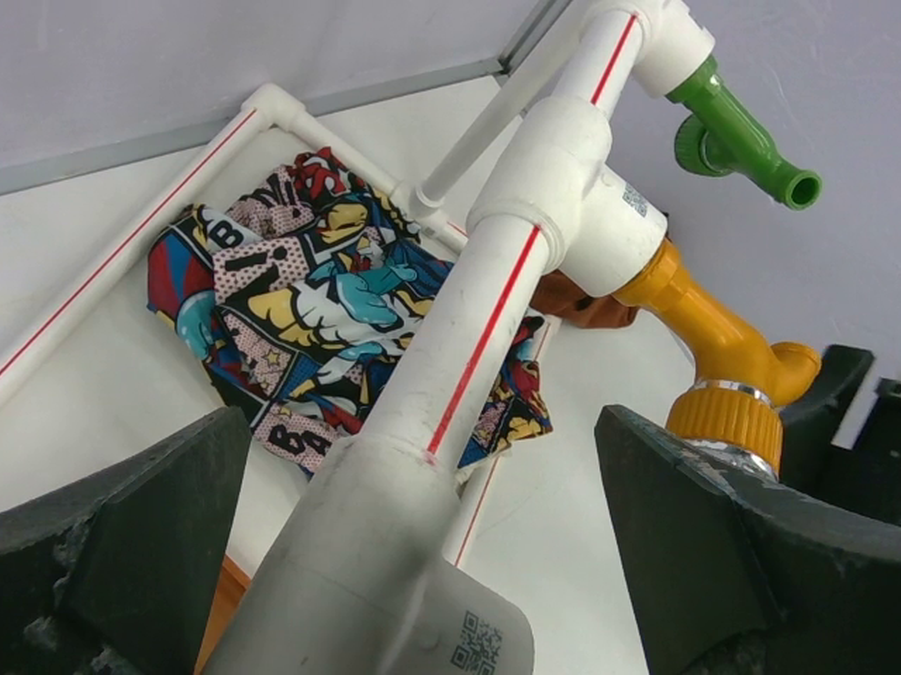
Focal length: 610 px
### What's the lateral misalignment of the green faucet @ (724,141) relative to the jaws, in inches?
6.2 inches right to line up with the green faucet @ (724,141).

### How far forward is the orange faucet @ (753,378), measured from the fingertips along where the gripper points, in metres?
Looks like 0.046 metres.

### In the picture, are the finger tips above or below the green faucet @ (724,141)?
The finger tips appear below the green faucet @ (724,141) in the picture.

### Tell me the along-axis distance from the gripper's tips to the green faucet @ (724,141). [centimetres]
20.0 centimetres or so.

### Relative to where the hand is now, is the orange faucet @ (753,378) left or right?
Right, judging by the image.

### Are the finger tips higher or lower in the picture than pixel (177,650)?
The finger tips are higher in the picture.

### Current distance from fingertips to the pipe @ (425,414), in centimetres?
Something like 0.8 centimetres.

